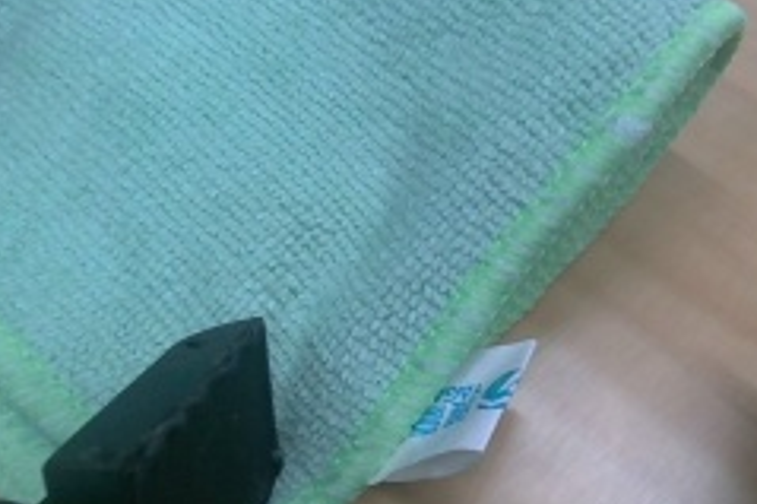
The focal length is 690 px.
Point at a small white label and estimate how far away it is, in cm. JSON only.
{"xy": [460, 423], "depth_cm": 9.1}
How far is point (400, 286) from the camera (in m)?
0.094
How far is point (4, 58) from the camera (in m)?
0.117
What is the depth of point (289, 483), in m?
0.089
